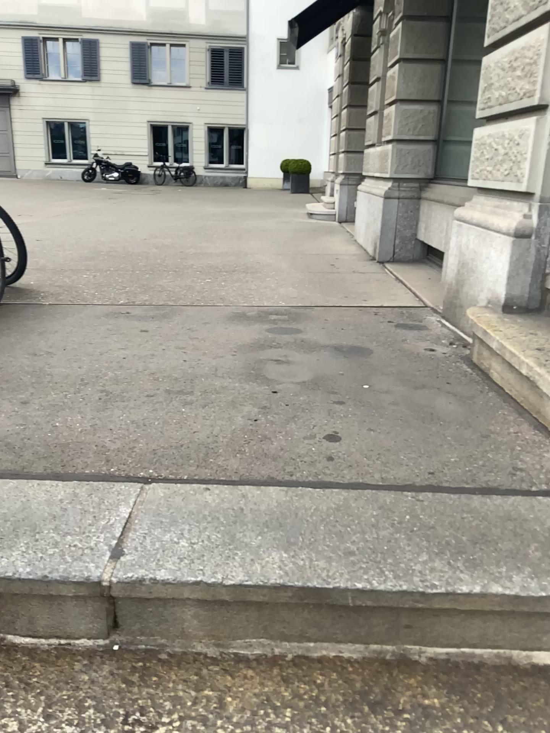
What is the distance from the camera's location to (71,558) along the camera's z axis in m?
1.13

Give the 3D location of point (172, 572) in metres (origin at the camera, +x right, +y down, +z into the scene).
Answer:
(-0.19, 0.39, 1.11)

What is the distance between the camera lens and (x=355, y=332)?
2.99 metres

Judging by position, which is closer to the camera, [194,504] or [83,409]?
[194,504]

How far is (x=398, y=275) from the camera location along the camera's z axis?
4.90m

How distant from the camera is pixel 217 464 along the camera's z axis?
1503mm

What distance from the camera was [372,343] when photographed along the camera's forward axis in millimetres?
2760

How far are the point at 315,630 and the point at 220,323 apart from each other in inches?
85.5

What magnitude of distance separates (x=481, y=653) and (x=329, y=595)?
31 cm

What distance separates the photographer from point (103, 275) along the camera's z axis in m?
4.83

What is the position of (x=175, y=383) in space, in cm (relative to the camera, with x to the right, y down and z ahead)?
(-35, 9, 212)

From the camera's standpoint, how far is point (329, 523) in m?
1.25

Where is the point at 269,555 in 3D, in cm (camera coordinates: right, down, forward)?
(-1, 38, 115)

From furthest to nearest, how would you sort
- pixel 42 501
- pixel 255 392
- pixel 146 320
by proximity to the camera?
pixel 146 320 → pixel 255 392 → pixel 42 501

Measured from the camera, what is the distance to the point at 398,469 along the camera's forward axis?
1.51 m

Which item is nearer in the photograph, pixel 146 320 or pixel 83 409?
pixel 83 409

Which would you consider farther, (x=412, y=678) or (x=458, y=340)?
(x=458, y=340)

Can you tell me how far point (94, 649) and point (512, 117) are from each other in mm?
2425

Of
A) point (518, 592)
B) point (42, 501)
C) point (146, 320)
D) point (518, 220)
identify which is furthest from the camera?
point (146, 320)

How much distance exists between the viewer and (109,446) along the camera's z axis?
1.57 meters

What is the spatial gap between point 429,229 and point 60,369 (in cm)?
333

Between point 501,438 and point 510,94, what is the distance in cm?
161

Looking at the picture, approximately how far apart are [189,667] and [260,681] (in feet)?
0.44
